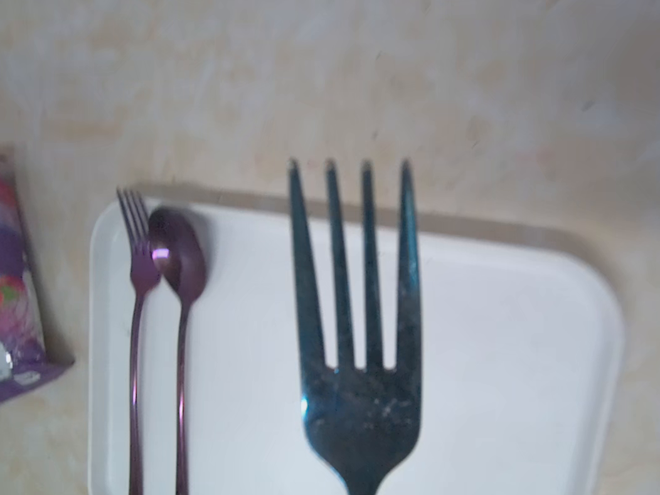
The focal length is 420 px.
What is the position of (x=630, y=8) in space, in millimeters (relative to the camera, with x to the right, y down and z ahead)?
(128, -94, 176)

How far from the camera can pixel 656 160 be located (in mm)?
172

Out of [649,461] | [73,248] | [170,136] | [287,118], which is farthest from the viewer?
[73,248]

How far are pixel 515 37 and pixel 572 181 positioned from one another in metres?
0.067

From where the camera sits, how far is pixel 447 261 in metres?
0.206

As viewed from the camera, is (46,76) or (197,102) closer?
(197,102)

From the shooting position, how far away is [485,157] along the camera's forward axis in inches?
7.89

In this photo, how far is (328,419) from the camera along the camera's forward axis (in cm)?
8.7

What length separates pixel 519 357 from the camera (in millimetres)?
193

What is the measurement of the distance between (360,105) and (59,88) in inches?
8.59

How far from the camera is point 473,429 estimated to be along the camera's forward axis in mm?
203

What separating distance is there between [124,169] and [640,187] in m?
0.294

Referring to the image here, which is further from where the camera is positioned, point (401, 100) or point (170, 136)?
point (170, 136)

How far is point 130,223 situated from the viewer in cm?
27.7

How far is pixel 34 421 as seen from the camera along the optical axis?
0.344 meters

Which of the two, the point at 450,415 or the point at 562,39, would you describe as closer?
the point at 562,39

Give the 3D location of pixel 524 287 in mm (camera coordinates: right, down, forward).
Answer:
(93, 18, 191)

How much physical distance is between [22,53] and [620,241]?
0.391 m

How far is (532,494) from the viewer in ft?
0.628

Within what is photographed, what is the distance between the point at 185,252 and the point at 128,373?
0.107 m

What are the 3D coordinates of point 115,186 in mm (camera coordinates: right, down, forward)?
(-139, -36, 298)

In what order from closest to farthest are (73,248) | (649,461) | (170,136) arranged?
1. (649,461)
2. (170,136)
3. (73,248)

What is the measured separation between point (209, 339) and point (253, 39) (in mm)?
166
